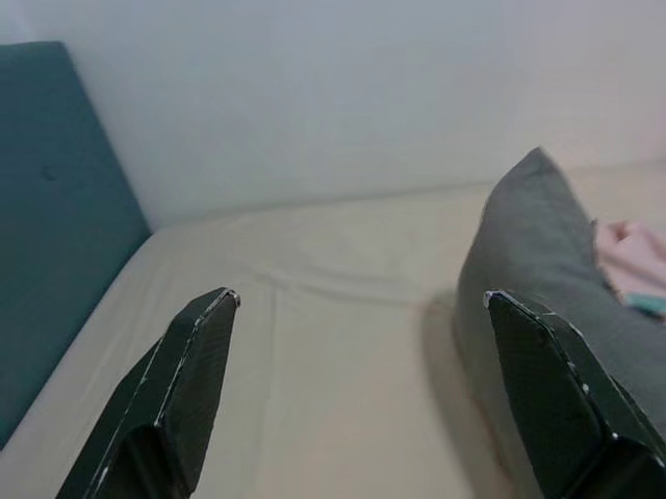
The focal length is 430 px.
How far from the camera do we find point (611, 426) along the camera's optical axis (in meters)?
0.07

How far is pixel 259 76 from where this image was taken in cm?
85.4

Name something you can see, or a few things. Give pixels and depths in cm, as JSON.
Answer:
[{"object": "grey pillow", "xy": [542, 280], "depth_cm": 35.9}]

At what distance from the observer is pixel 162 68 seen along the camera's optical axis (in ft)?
2.80

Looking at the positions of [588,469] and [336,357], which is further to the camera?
[336,357]

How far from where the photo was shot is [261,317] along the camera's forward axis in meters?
0.72

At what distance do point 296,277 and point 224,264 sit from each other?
0.552ft

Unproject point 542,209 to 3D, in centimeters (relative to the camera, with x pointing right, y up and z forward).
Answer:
(20.3, 3.9, 41.3)

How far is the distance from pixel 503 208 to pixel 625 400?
386mm

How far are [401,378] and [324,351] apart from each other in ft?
0.41

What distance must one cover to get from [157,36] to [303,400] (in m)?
0.73

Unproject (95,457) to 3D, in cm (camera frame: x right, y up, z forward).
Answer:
(-3.5, -3.0, 6.2)

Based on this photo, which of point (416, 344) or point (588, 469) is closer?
point (588, 469)

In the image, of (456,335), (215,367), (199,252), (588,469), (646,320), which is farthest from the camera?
(199,252)

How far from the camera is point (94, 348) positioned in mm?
736

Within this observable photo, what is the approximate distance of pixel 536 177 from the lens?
44.6 cm

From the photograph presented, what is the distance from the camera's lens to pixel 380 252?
806mm

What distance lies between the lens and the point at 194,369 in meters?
0.08
